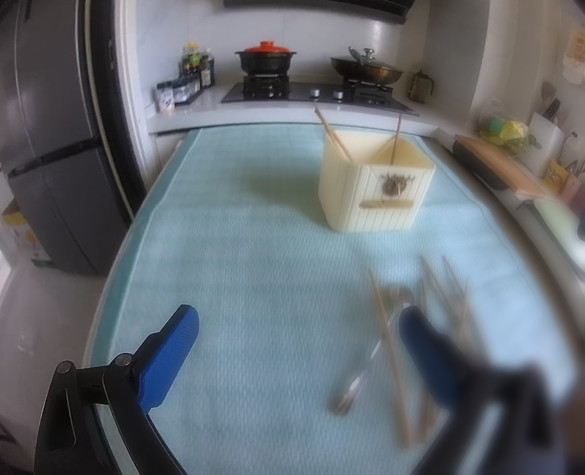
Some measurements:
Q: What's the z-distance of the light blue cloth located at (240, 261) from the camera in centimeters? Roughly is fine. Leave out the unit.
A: 34
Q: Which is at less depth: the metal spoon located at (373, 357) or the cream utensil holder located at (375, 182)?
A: metal spoon
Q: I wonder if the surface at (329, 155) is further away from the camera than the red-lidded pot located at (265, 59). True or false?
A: False
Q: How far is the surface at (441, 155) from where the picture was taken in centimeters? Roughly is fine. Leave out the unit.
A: 68
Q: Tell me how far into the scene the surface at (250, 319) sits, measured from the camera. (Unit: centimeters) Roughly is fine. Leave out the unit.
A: 28
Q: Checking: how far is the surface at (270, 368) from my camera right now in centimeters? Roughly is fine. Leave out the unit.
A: 24
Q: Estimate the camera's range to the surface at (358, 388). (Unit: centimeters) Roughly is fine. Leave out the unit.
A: 22
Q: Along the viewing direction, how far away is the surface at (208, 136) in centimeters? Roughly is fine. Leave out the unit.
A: 65
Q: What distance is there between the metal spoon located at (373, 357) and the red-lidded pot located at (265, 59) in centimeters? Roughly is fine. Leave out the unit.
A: 98
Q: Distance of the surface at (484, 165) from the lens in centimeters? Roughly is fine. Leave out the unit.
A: 53
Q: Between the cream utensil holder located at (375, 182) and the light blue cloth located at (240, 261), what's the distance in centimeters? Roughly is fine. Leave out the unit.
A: 22
